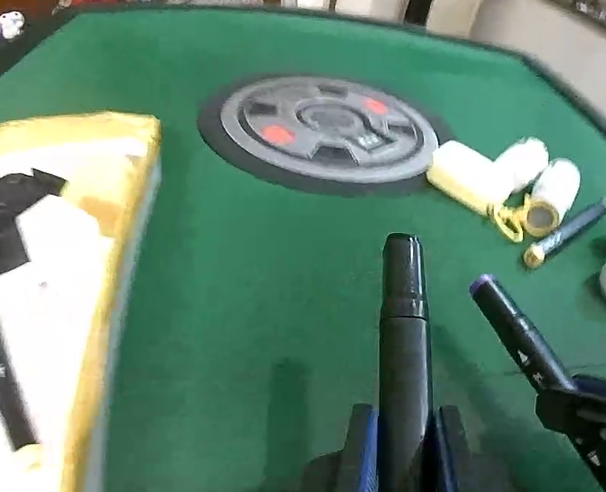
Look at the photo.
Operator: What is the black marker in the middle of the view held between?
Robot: It is held between the jaws of the gripper.
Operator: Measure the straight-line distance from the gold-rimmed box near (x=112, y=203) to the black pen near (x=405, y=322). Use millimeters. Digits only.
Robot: 172
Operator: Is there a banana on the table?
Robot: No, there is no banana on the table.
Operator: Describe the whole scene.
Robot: A gripper holds a black marker over a green table, with another dark marker with a purple tip to its right. A round grey and black design with two red spots is further back, and a group of small white and yellow objects sits to the right of it. On the left is a container with a yellow rim and black and white things inside.
